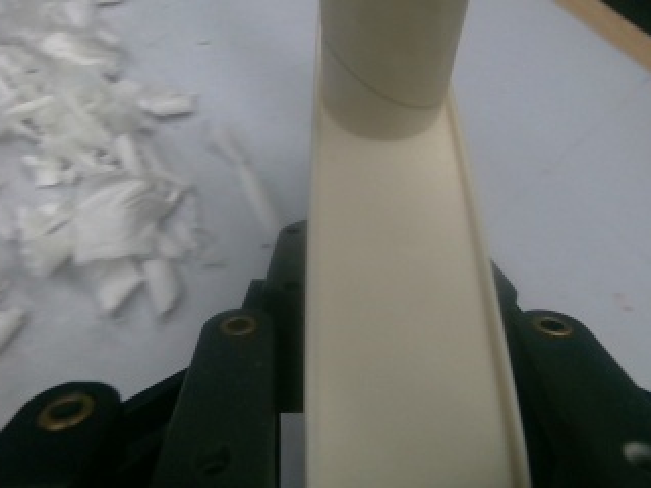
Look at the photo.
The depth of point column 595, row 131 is 24.5 centimeters.
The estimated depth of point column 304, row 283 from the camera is 8.8 centimeters.
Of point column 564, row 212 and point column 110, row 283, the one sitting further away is point column 564, row 212.
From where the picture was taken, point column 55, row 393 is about 6.4 centimeters away.
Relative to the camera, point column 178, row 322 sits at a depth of 14.5 centimeters.
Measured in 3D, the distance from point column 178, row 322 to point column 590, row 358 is 11.9 centimeters.
